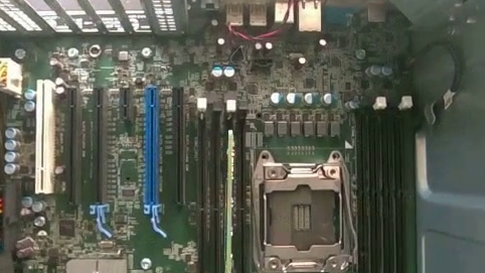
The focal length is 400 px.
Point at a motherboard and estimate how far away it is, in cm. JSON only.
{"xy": [184, 166], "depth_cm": 30.6}
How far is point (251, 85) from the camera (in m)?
0.312
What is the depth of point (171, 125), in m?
0.309
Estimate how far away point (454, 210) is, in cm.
26.6
